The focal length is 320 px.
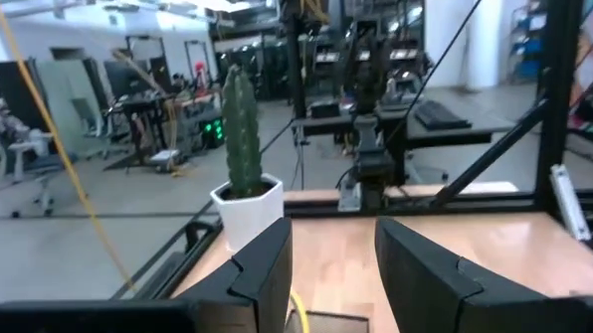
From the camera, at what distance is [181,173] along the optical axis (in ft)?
13.879

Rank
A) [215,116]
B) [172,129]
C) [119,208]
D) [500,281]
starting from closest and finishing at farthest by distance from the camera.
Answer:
1. [500,281]
2. [119,208]
3. [172,129]
4. [215,116]

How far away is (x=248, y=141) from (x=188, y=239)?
324 millimetres

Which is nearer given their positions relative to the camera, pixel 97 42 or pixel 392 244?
pixel 392 244

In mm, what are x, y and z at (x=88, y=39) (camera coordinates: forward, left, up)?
(4777, 3074, 1876)

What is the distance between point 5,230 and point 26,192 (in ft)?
3.552

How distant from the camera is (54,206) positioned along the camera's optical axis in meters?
3.594

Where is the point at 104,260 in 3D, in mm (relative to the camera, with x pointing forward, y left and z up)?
(2364, 1412, -698)

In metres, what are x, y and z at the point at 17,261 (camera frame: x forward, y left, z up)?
(2.506, 2.177, -0.746)

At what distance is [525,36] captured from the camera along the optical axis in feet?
15.476

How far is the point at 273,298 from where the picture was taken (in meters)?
0.073

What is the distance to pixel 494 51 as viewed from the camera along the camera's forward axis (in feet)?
15.778

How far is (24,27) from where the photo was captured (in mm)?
4516

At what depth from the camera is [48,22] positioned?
4.596m

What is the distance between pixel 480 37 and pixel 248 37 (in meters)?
3.531

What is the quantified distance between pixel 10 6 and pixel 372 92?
19.404 feet

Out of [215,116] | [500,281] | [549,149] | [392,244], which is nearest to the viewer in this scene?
[500,281]

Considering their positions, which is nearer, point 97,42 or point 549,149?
point 549,149

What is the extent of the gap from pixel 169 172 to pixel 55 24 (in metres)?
2.775

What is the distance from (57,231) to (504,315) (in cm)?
371.8

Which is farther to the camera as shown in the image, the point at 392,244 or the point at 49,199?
the point at 49,199

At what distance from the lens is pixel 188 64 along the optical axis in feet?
16.644

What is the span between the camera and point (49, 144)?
3.663 metres
